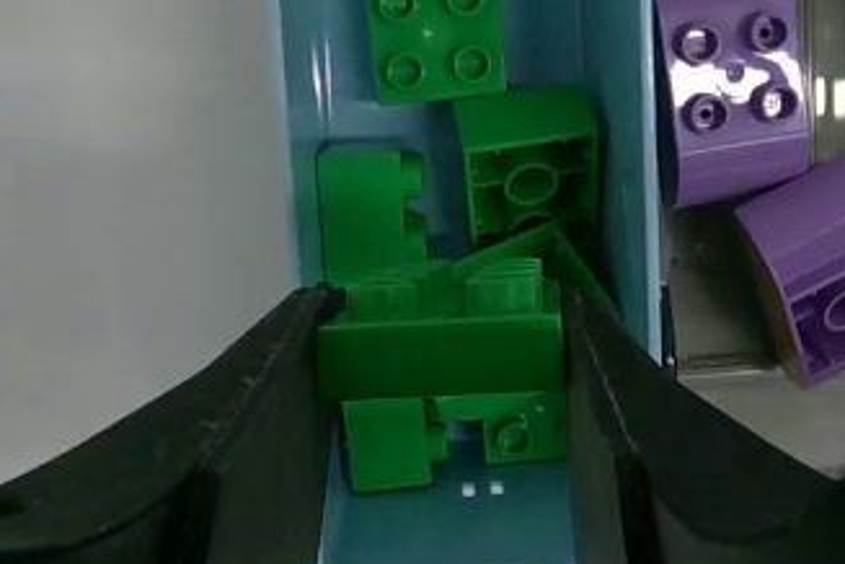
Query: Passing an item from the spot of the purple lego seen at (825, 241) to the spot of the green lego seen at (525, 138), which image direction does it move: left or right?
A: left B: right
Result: A
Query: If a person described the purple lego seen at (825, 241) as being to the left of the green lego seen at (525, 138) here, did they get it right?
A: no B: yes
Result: A
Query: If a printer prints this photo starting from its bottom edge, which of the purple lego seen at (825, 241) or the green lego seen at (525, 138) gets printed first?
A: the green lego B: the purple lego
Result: B
